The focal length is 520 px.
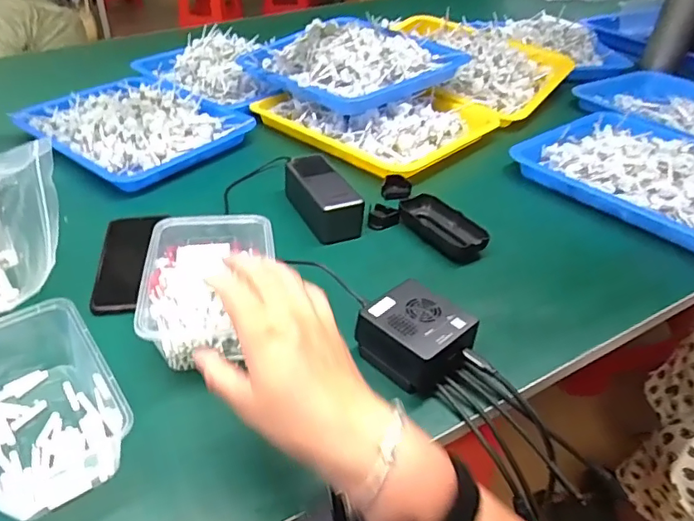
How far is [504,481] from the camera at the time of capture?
41.7cm

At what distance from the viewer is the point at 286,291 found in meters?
0.340

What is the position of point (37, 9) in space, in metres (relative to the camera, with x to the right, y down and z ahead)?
(-1.121, -0.912, 1.791)

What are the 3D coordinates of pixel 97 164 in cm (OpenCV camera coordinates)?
(-33.9, -13.1, 67.5)

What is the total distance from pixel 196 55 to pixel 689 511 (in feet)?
3.469

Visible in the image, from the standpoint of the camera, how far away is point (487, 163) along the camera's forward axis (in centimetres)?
75.4

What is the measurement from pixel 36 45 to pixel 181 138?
1.428 m

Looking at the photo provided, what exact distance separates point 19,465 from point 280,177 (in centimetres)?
46.8

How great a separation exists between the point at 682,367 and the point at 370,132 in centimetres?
70.8

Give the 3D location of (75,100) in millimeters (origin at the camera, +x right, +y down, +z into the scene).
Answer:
(-432, -255, 791)

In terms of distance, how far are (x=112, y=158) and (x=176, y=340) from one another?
400 mm

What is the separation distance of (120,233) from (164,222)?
11.4 cm

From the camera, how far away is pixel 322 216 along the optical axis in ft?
1.956

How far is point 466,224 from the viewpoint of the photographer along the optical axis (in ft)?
2.077

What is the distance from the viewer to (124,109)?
0.732 metres

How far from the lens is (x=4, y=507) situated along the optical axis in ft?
1.088

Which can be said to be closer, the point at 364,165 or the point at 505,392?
the point at 505,392

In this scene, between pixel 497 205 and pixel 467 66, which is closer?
pixel 497 205

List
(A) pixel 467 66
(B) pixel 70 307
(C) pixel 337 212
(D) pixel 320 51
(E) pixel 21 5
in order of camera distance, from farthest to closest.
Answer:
(E) pixel 21 5
(A) pixel 467 66
(D) pixel 320 51
(C) pixel 337 212
(B) pixel 70 307

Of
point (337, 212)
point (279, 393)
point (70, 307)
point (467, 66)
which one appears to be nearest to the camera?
point (279, 393)

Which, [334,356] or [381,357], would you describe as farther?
[381,357]

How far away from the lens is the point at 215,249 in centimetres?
48.9

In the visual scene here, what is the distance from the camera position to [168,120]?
76.2cm
